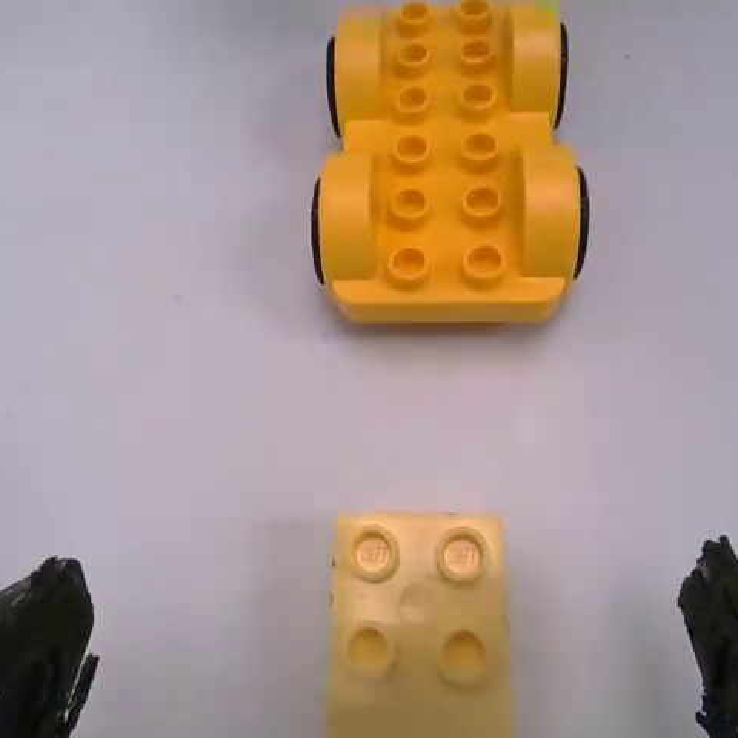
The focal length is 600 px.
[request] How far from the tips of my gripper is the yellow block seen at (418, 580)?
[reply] I estimate 1.5cm.
